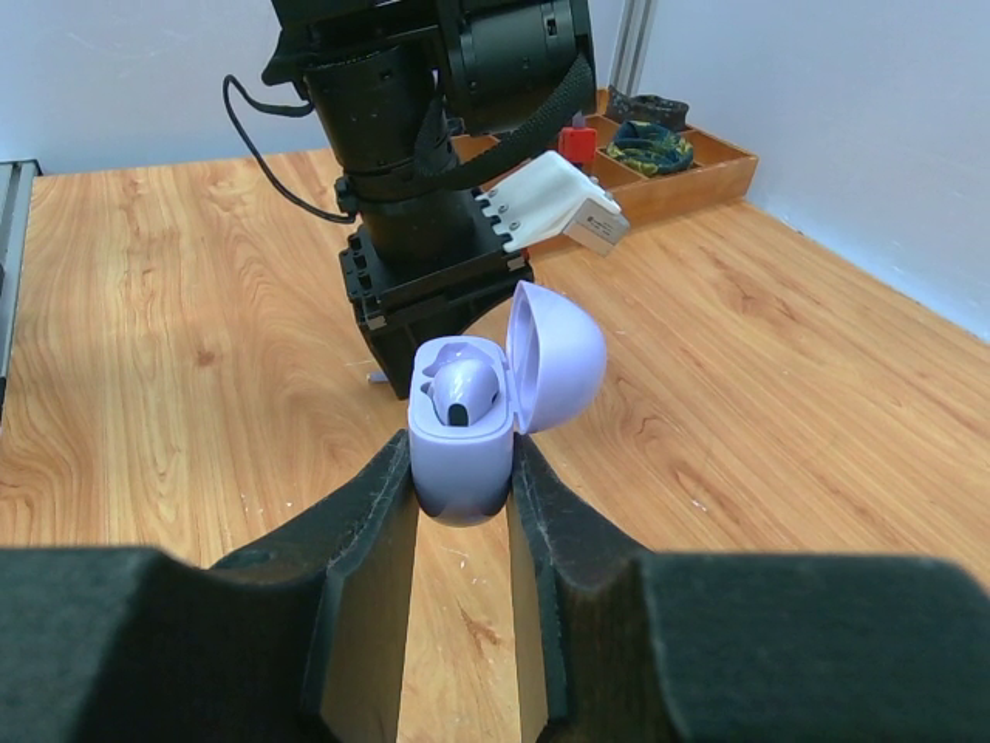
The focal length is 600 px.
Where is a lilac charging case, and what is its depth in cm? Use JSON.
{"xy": [548, 367], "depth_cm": 10.7}
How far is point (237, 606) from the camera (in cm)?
4.4
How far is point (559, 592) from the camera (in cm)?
5.5
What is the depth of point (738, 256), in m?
0.587
